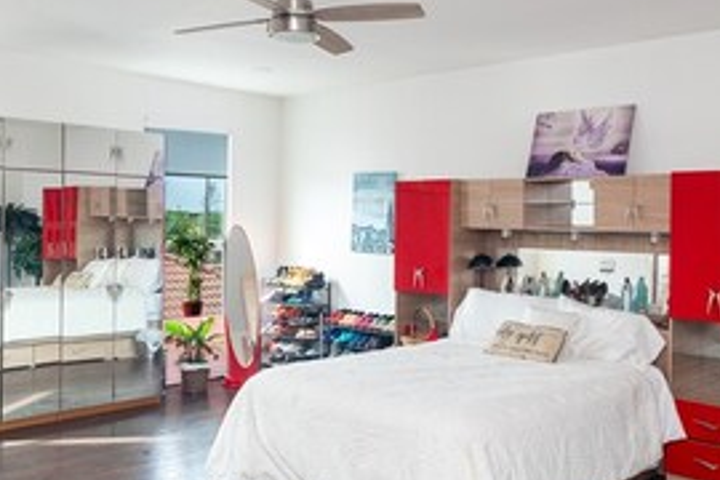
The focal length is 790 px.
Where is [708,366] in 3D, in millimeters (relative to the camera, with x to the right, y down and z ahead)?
(2194, 795, 4936)

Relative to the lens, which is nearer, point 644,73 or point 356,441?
point 356,441

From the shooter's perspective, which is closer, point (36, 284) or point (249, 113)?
point (36, 284)

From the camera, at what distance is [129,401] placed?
6.43 m

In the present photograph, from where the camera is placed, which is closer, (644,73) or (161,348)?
(644,73)

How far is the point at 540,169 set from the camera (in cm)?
576

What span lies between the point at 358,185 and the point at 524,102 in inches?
71.7

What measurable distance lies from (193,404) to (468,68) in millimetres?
3554

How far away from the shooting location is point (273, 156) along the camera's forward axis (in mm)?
7914

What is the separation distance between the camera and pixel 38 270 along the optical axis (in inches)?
229

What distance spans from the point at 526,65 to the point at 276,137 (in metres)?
2.89

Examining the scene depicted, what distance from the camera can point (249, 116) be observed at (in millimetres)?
7670

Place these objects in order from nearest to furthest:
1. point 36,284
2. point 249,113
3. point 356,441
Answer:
point 356,441 → point 36,284 → point 249,113

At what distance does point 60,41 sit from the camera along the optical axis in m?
5.64

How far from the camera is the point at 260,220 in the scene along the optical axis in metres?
7.80

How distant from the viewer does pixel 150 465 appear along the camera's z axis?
491 cm

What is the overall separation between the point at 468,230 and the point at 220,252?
2582mm

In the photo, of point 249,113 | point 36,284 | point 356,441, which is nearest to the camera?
point 356,441

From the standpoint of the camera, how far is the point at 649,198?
16.2ft

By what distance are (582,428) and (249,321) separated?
343 cm

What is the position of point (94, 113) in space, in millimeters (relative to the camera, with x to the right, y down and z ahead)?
(-2180, -1047, 6512)

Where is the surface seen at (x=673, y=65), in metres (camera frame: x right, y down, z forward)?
(2.08, -1.16, 5.17)

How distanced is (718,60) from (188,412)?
463 centimetres
